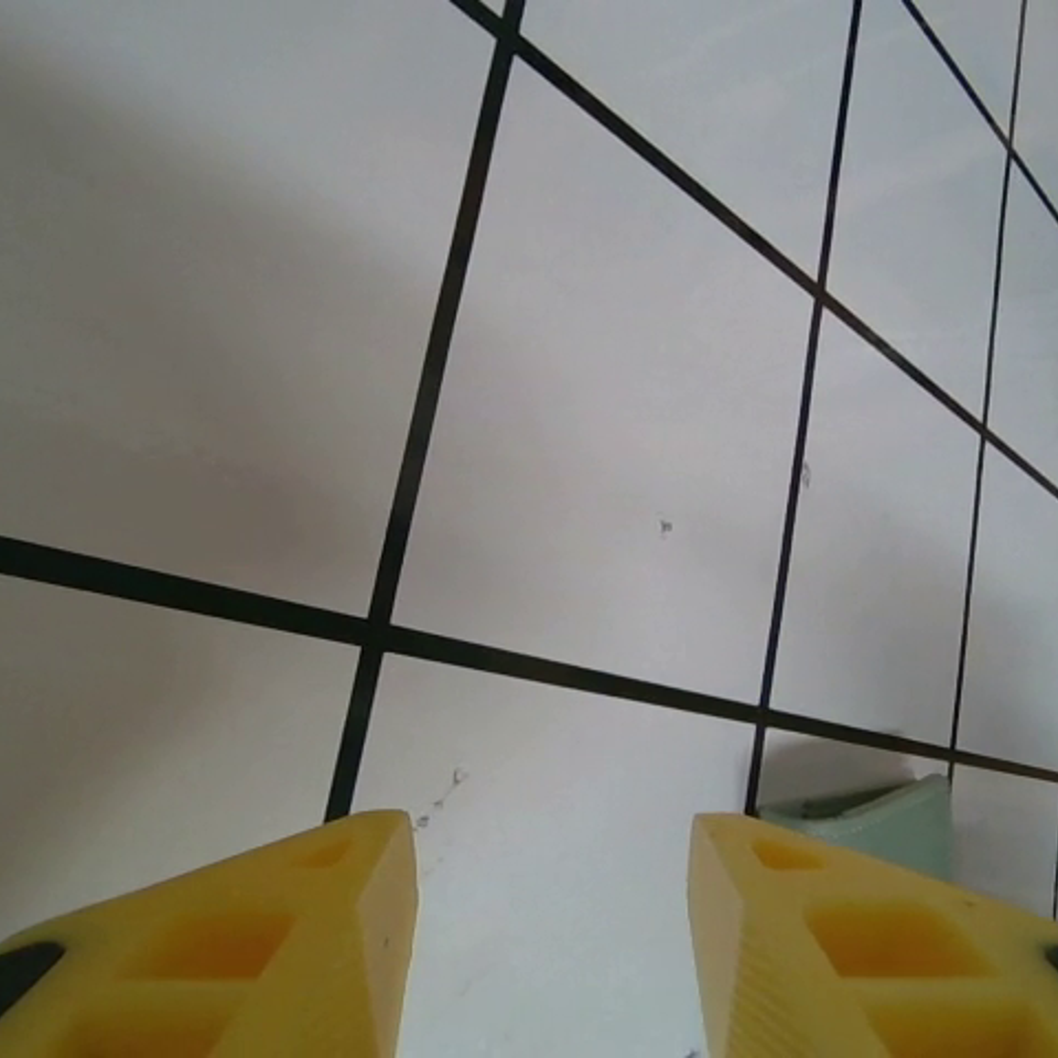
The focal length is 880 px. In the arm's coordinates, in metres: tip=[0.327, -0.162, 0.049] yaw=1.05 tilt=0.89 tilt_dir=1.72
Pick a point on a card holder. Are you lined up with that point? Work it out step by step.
Card holder: at (862, 812)
Spot straight below the gripper: (354, 786)
Offset right in the image ~ 0.136 m
Offset up in the image ~ -0.028 m
Image right, in the arm's axes = (cos(yaw), sin(yaw)) = (cos(1.05), sin(1.05)) = (0.498, 0.867)
Image up, in the arm's axes = (-sin(yaw), cos(yaw)) = (-0.867, 0.498)
Move = offset right * image right + offset up * image up = 0.136 * (0.498, 0.867) + (-0.028) * (-0.867, 0.498) = (0.092, 0.104) m
Target = tip + move = (0.327, -0.162) + (0.092, 0.104) = (0.419, -0.058) m
Distance to move = sqrt(0.092**2 + 0.104**2) = 0.139 m
Lined up (within 0.02 m)? 0.139 >= 0.02, so no
